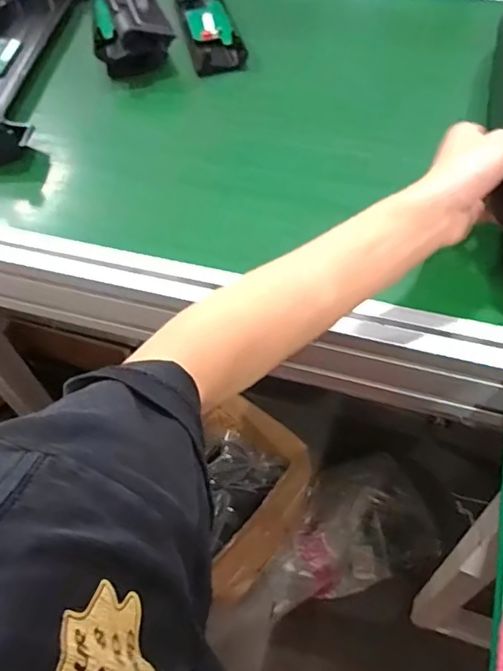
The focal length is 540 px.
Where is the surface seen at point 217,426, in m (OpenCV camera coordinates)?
(-0.069, 0.189, 1.135)

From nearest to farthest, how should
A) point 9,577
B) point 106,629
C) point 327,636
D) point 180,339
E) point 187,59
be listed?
point 9,577
point 106,629
point 180,339
point 187,59
point 327,636

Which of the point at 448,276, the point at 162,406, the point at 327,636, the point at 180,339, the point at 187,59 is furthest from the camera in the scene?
the point at 327,636

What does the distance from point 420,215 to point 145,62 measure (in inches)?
19.06

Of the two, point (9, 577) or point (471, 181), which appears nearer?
point (9, 577)

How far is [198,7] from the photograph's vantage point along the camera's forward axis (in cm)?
78.7

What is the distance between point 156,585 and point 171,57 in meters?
0.677

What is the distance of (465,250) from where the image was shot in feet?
1.530

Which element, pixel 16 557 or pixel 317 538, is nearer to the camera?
pixel 16 557

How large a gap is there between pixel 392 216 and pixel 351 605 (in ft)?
2.900

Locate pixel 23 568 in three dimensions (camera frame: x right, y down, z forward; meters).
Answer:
(-0.066, 0.068, 0.163)

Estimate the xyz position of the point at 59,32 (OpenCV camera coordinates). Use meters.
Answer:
(-0.272, -0.431, 0.773)

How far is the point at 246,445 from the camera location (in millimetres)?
1101

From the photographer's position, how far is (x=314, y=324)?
0.371 m

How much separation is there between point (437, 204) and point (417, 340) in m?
0.108

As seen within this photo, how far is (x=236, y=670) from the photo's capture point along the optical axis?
40.30 inches

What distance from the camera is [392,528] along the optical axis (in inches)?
41.11

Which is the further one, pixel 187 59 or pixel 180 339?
pixel 187 59

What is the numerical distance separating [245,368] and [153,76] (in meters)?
0.500

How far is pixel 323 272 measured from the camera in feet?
1.162

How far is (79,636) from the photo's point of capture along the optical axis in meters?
0.170

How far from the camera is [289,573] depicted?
106.0 cm
